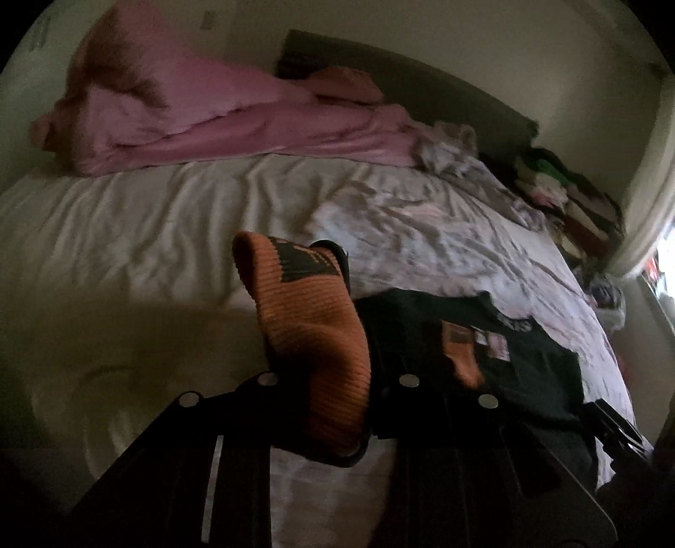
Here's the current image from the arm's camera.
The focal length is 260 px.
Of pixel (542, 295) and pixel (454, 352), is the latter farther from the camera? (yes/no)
No
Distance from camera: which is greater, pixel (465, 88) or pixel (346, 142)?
pixel (465, 88)
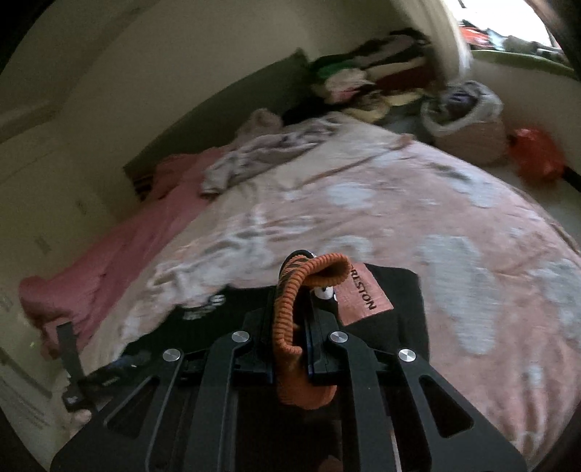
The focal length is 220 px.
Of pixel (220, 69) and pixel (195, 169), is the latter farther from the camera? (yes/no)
No
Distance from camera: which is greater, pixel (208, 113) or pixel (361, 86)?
pixel (208, 113)
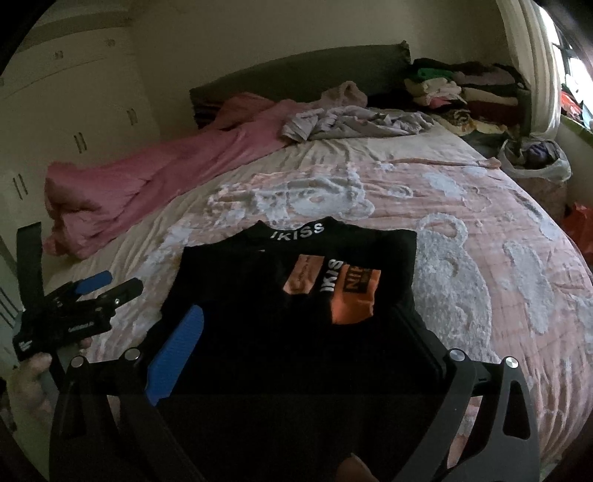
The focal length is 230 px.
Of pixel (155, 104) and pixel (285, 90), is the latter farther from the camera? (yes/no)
No
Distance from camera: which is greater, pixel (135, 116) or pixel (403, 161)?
pixel (135, 116)
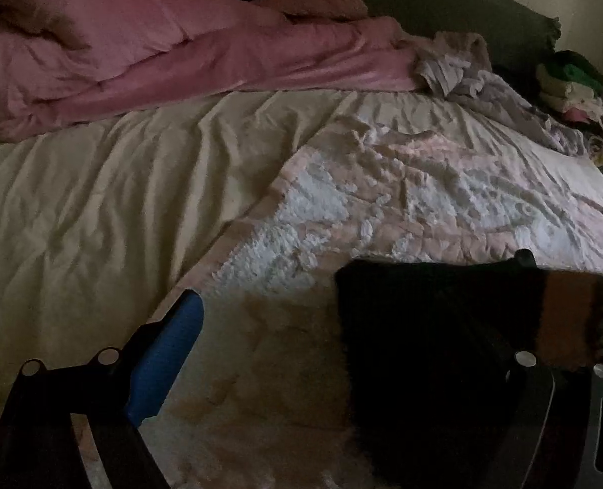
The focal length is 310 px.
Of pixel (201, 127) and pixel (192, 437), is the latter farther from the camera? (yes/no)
No
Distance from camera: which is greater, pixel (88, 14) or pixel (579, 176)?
pixel (579, 176)
